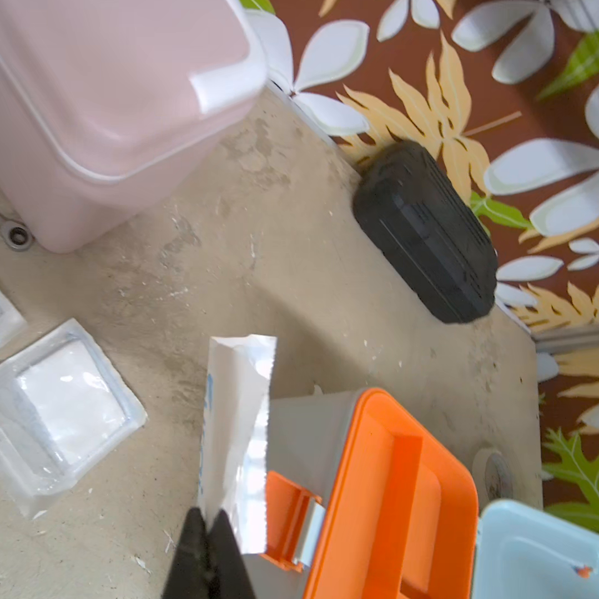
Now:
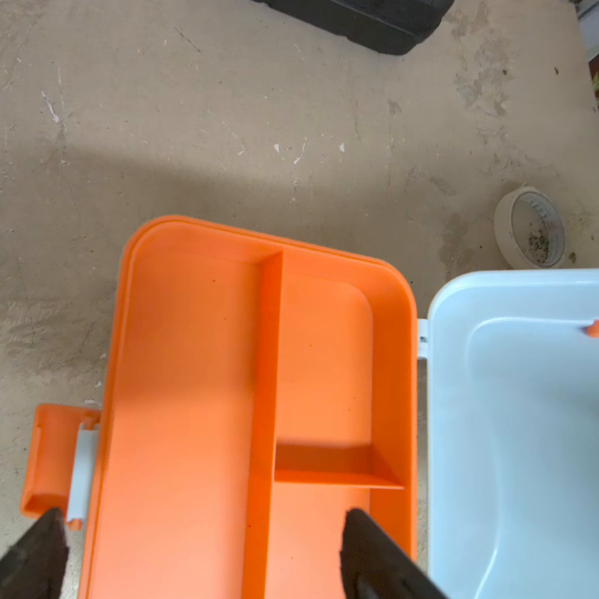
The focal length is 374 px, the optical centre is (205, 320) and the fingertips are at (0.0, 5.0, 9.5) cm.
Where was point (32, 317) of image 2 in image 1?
[195, 379]
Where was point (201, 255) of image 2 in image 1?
[373, 417]
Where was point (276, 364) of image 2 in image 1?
[409, 515]
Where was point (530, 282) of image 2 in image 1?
[546, 522]
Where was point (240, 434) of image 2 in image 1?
[365, 550]
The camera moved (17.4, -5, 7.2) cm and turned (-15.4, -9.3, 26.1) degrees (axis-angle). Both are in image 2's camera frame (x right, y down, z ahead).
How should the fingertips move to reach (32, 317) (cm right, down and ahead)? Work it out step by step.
Same point in image 1: (195, 379)
Lens distortion: small
With the camera's turn undone = (195, 379) rotated by (15.4, 9.3, -26.1) degrees = (259, 266)
Shift in x = 259 - 32 = 227 px
Pixels from centre = 259 - 205 = 54 px
Depth = (focal length * move right - pixels from centre * move ahead) / shift = (374 * 17.4 - 54 * 7.2) / 227 = (6507.6 - 388.8) / 227 = 6118.8 / 227 = 27.0 cm
Right of the camera = (x - centre x) * depth / focal length = (32 - 205) * 27.0 / 374 = -12.5 cm
Down from the camera = (y - centre y) * depth / focal length = (317 - 320) * 27.0 / 374 = -0.2 cm
Offset = (right, down, depth) - fingertips = (-12.5, -0.2, 27.0) - (0.0, 5.0, 9.5) = (-12.5, -5.2, 17.5) cm
Is that point where the fingertips would close? no
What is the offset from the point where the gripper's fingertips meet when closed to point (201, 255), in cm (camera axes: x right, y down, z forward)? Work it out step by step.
Same point in image 1: (373, 417)
Lens distortion: small
With the camera's turn undone = (373, 417) rotated by (15.4, 9.3, -26.1) degrees = (455, 217)
Shift in x = 455 - 201 = 254 px
Pixels from centre = 455 - 205 = 250 px
Depth = (focal length * move right - pixels from centre * move ahead) / shift = (374 * 17.4 - 250 * 7.2) / 254 = (6507.6 - 1800) / 254 = 4707.6 / 254 = 18.5 cm
Right of the camera ≈ -0.2 cm
Down from the camera ≈ -3.0 cm
Offset = (right, down, depth) - fingertips = (-0.2, -3.0, 18.5) - (0.0, 5.0, 9.5) = (-0.2, -8.0, 9.0) cm
Is that point where the fingertips would close? no
